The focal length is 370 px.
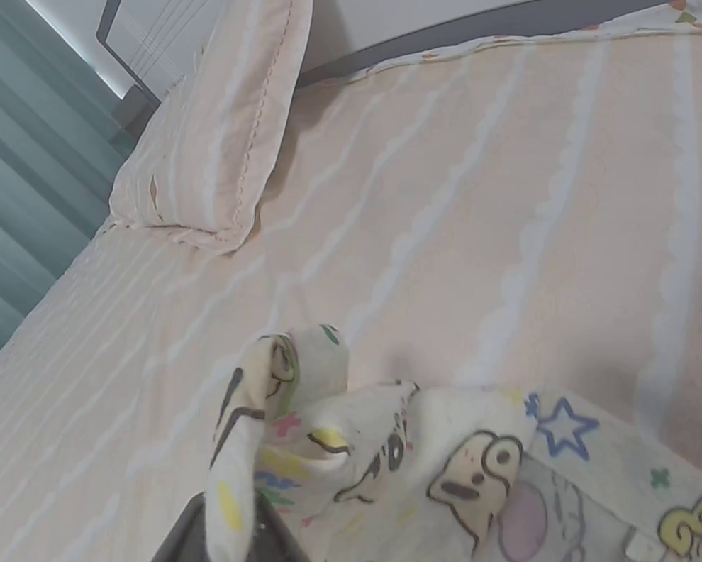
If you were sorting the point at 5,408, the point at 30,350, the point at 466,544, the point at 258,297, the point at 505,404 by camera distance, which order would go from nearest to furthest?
the point at 466,544 < the point at 505,404 < the point at 258,297 < the point at 5,408 < the point at 30,350

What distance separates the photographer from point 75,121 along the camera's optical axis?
1.100 m

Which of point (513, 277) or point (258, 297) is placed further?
point (258, 297)

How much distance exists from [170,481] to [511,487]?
7.55 inches

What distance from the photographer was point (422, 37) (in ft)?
1.503

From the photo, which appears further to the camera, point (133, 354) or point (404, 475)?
point (133, 354)

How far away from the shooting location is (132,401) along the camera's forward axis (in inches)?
10.61

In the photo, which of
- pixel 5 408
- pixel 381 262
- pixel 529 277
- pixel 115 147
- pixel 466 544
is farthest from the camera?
pixel 115 147

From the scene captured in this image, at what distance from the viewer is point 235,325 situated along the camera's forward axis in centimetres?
27.6

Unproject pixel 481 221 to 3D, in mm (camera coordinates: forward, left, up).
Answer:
(236, -82, 36)

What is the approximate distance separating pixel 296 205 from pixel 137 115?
1.127 metres

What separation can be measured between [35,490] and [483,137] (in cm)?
52.8

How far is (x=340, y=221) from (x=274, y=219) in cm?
8.8

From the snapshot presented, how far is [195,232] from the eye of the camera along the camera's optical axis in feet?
1.429

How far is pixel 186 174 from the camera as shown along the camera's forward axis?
1.331 feet

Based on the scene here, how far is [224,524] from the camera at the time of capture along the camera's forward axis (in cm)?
6.0

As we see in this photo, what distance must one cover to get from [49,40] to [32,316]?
3.621 feet

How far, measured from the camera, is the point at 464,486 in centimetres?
12.7

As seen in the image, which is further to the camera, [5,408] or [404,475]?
[5,408]

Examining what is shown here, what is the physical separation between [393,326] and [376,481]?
9.8cm

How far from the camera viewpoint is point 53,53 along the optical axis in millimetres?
967

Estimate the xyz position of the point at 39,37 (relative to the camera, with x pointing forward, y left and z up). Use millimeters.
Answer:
(910, 1087, 993)

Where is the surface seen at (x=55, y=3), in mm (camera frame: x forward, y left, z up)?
(801, 899, 999)
